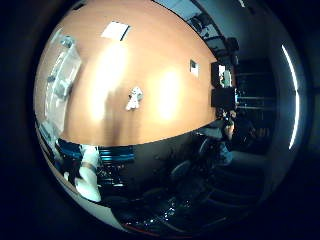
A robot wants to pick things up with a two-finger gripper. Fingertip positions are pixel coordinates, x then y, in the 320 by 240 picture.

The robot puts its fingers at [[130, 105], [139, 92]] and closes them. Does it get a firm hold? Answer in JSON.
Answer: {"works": false, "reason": "too_narrow"}

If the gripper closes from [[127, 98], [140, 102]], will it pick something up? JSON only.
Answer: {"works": true}

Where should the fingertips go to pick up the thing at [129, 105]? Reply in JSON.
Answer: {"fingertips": [[127, 94], [140, 102]]}

